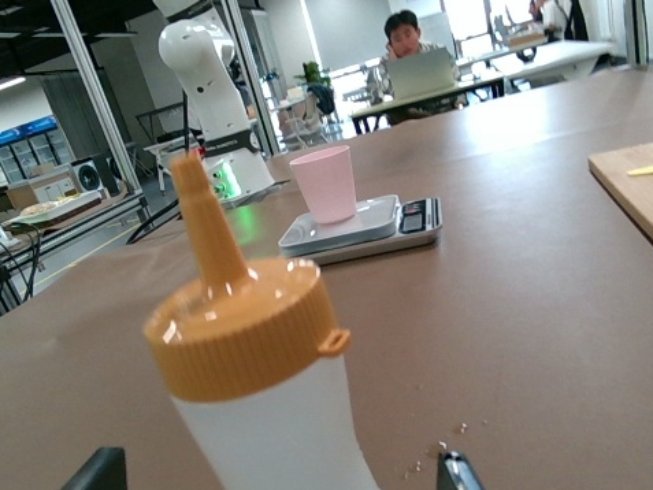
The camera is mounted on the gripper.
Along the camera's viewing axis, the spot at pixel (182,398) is 0.138 meters out.
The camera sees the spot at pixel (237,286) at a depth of 0.141 meters.
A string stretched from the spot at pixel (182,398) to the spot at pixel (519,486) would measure 0.193 meters.
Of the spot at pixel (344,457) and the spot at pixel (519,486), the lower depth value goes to the spot at pixel (344,457).
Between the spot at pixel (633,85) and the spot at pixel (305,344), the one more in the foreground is the spot at pixel (305,344).
